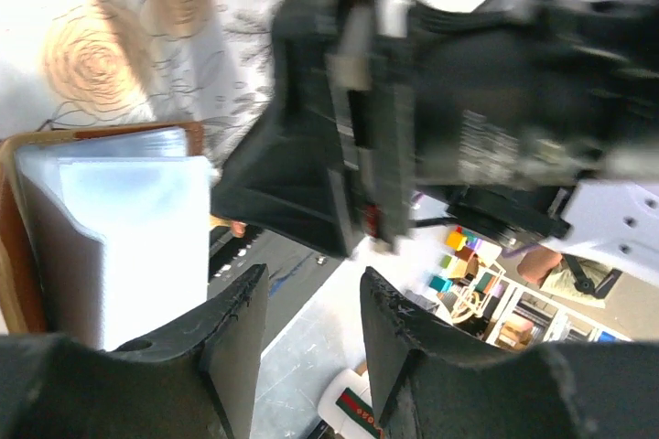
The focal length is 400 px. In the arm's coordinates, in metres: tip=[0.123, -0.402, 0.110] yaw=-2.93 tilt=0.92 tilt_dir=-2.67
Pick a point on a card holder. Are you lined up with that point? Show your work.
Card holder: at (6, 247)
Where the gripper would land if lowered straight down: (166, 190)
Gap right in the image ≈ -0.069 m
Gap up in the image ≈ 0.015 m (as if seen from straight overhead; perspective puts the point's pixel below the landing spot)
Image right, in the arm's axes = (cos(yaw), sin(yaw)) = (cos(-2.93), sin(-2.93)) = (-0.978, -0.210)
Image up, in the arm's axes = (-sin(yaw), cos(yaw)) = (0.210, -0.978)
Move = gap right × image right + gap up × image up = -0.069 × (-0.978, -0.210) + 0.015 × (0.210, -0.978) = (0.071, 0.000) m
Goal = tip + move = (0.123, -0.402) + (0.071, 0.000) = (0.194, -0.402) m
Length of the move = √(0.071² + 0.000²) = 0.071 m
Lined up (within 0.02 m)? 0.071 ≥ 0.02, so no
